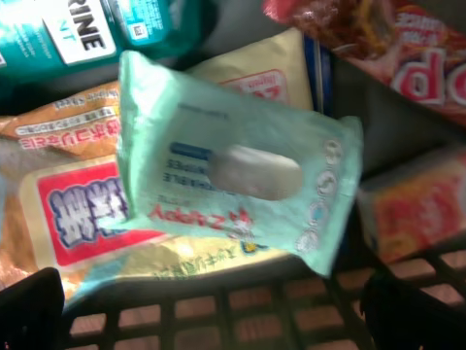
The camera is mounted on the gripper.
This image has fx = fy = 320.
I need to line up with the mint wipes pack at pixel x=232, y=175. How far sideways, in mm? Right: 11 millimetres.
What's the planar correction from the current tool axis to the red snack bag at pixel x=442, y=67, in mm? Right: 122 millimetres, up: 51 millimetres.
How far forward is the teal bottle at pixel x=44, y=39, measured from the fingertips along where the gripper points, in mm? 74 millimetres.
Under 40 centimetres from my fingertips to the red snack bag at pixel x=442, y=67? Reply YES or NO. YES.
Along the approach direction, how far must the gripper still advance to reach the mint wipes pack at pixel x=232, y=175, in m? 0.061 metres.
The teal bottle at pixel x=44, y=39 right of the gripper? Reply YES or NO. NO.
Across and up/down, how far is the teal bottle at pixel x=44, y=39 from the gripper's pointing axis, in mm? Left: 70 millimetres, up: 66 millimetres.
